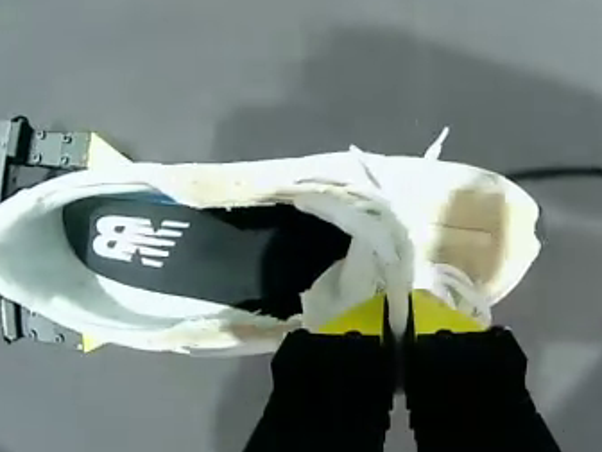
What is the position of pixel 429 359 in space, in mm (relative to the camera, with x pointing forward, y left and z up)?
(81, -28, -32)

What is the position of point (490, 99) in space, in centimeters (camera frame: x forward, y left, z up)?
(23.0, -13.0, 8.7)

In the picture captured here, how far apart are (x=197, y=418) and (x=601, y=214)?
1.101 feet

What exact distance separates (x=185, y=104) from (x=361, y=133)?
0.119m

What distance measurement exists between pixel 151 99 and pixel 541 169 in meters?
0.281

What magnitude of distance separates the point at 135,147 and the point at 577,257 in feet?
1.070

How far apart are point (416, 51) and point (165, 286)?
220 millimetres

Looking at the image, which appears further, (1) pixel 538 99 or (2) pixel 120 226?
(1) pixel 538 99

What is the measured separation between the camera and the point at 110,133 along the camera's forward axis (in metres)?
0.242

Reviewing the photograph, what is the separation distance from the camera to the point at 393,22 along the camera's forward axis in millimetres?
233

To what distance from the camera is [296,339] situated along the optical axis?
3.65 inches

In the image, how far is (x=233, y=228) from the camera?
0.181 m

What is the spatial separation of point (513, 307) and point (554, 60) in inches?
7.73

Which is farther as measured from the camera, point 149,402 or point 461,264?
point 149,402

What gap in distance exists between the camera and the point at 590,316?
0.227 m

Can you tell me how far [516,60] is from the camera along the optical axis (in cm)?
22.9

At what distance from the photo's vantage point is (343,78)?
9.24 inches

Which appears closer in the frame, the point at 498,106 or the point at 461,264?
the point at 461,264

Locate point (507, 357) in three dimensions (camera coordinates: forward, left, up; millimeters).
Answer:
(75, -45, -33)

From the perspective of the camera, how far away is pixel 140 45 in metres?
0.240

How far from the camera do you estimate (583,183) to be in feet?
0.746
